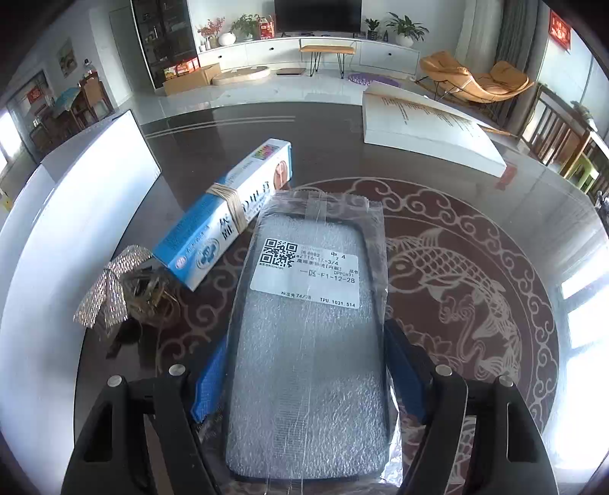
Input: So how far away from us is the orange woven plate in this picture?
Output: not in frame
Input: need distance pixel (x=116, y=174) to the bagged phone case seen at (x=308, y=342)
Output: 252mm
